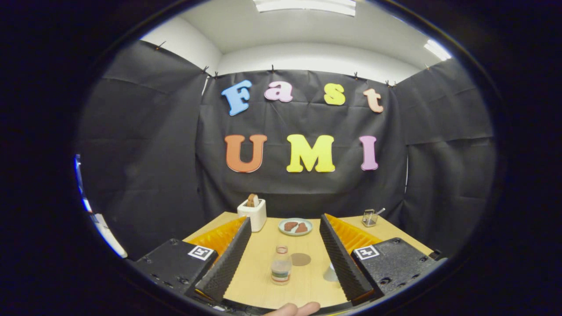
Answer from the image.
[INFO] the spot at <178, 156> z distance from camera: 846 millimetres
[INFO] the spot at <375, 87> depth estimate: 1046 millimetres
[INFO] measured distance the spot at <393, 153> to the spot at <362, 116>: 469 millimetres
[INFO] z offset the spot at <362, 116> from the spot at <188, 227>: 179 millimetres
